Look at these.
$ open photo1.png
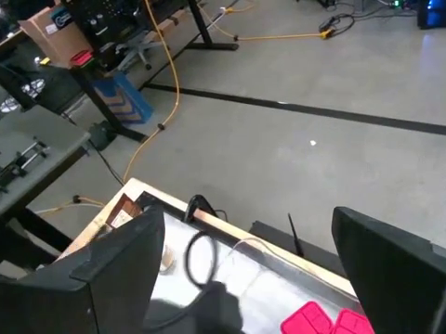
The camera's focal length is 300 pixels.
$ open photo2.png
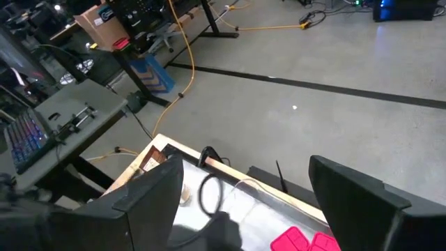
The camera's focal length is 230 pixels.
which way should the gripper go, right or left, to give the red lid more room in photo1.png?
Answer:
Left
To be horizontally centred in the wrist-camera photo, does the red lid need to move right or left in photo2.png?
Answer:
Left
